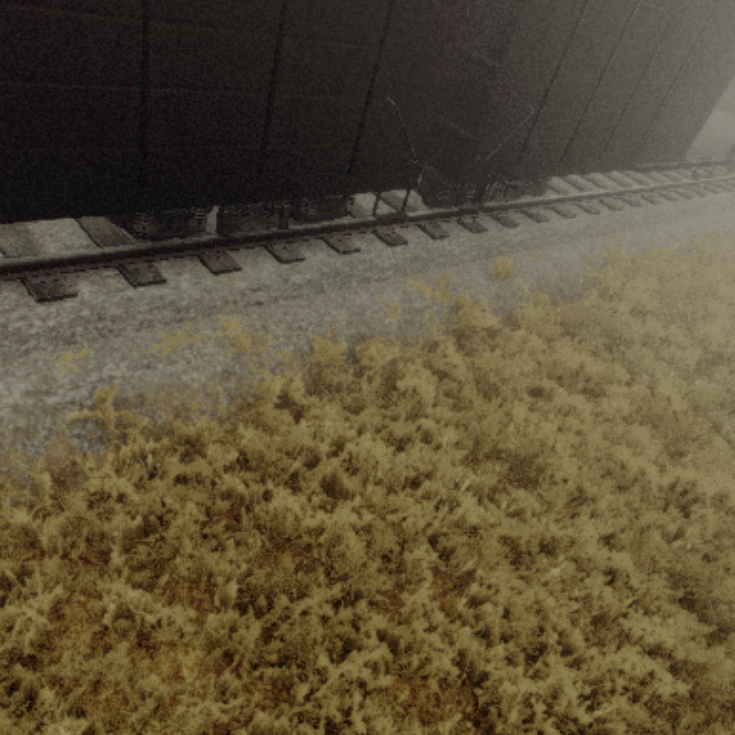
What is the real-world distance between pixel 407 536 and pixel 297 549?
1.11 m

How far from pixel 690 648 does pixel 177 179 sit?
6721mm

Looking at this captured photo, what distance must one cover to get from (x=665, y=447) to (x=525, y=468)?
2498 millimetres

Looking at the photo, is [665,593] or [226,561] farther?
[665,593]

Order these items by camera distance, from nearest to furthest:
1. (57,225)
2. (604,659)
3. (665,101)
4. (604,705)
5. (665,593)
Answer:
(604,705) → (604,659) → (665,593) → (57,225) → (665,101)

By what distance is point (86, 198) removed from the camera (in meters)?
5.73

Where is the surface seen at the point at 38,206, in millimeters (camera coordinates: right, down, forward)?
(-2891, -1386, 5495)

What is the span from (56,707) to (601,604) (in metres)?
4.89

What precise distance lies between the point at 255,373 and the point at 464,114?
4.96m

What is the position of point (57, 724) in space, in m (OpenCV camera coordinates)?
(-2.00, 2.31, 3.73)

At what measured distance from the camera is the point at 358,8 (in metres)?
6.44

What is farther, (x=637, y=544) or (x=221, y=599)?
(x=637, y=544)

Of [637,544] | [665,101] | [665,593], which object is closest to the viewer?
[665,593]

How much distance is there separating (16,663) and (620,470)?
21.3 feet

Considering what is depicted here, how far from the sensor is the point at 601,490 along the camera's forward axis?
7.09 meters

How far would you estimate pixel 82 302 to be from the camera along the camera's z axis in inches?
261

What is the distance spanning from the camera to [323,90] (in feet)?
22.1

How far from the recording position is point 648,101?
1159cm

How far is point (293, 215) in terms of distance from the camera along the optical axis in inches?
349

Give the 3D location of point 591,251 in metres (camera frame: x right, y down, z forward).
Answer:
(4.50, -2.26, 12.46)

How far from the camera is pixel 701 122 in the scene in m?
13.7

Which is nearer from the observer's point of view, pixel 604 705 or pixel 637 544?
pixel 604 705

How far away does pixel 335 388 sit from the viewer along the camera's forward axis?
7.43 m
